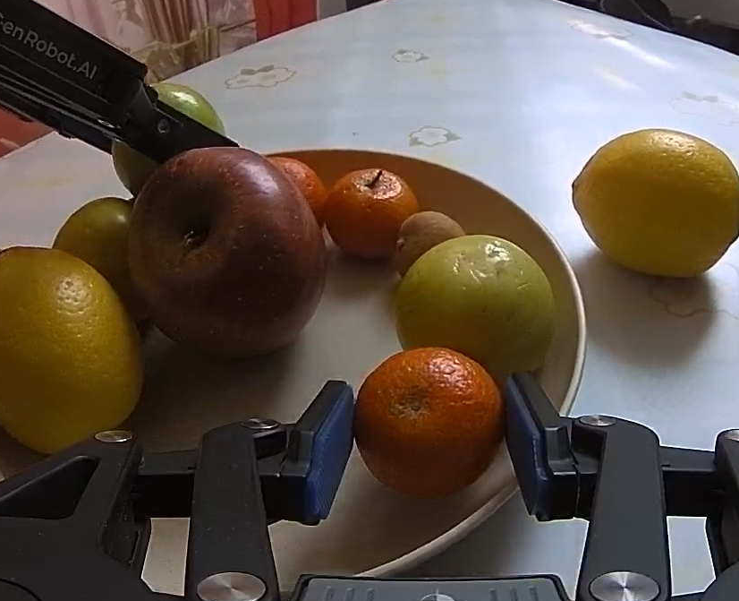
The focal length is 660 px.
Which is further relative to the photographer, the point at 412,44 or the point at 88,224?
the point at 412,44

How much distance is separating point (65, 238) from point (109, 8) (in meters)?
0.602

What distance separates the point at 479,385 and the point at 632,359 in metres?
0.110

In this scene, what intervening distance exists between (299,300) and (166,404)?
6.3 cm

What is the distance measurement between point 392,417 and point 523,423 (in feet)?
0.090

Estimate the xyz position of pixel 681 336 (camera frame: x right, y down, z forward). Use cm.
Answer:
(11.0, 1.4, 22.0)

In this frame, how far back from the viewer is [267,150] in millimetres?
346

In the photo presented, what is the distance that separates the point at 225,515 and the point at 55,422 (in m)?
0.129

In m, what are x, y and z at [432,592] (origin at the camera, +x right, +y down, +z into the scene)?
(0.006, 0.029, 0.061)

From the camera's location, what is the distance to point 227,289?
19.0cm

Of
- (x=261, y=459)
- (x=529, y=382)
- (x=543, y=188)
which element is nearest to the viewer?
(x=261, y=459)

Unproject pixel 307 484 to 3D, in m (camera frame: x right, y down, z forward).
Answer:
(-0.009, 0.027, 0.097)

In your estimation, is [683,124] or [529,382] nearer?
[529,382]

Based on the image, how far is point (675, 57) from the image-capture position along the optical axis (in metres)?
0.401

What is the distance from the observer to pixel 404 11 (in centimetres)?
50.8

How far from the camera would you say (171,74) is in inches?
30.78

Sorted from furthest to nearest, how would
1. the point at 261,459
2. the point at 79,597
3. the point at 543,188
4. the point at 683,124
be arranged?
the point at 683,124
the point at 543,188
the point at 261,459
the point at 79,597

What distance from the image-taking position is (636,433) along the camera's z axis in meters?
0.093

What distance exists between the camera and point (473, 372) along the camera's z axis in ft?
0.437

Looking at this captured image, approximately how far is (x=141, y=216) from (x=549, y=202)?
0.172 m

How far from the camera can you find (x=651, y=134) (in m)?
0.225

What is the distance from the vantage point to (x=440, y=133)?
13.36 inches

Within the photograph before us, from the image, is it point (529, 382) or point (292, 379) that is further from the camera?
point (292, 379)
